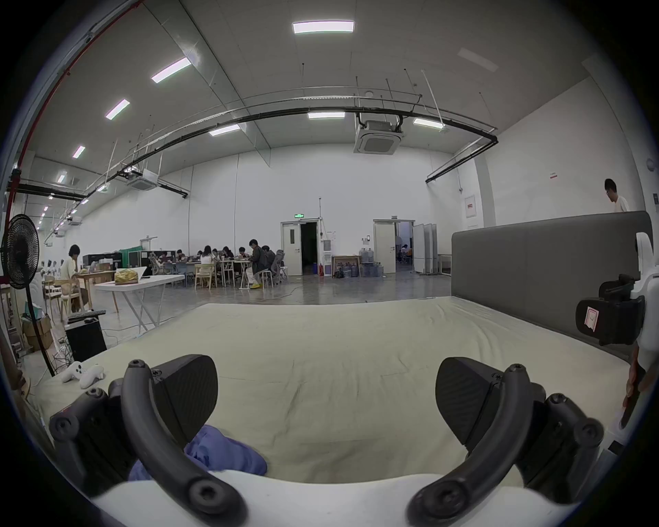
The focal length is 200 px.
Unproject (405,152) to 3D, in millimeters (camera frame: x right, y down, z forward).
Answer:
(3304, -4908, 7194)

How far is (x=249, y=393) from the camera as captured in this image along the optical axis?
425 mm

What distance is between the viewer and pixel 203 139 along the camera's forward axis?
5283 mm

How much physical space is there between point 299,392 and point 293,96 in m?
6.244

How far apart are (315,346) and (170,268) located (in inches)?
260.86

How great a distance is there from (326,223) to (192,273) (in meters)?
5.072

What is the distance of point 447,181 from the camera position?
7.349 m

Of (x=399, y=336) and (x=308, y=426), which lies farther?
(x=399, y=336)

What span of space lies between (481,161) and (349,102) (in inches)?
242.62

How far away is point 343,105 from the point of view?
14.792ft

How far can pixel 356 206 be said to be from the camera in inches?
289.45

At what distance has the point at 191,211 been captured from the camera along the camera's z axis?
7049mm

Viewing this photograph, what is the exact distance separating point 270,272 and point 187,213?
5.660 m

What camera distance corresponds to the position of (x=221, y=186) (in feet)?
23.237

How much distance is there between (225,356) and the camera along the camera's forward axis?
60.4 cm

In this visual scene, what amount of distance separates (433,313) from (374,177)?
7454 mm

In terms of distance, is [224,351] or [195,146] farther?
[195,146]

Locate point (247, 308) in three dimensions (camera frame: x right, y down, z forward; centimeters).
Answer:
(-57.9, 31.0, 128.3)

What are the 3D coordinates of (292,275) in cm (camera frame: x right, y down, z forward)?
(-142.7, 41.8, 747.0)

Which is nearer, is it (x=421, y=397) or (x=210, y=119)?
(x=421, y=397)

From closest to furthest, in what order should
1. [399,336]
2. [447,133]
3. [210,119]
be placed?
[399,336] < [210,119] < [447,133]

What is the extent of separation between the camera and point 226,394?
15.85 inches

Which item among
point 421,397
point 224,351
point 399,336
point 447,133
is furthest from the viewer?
point 447,133
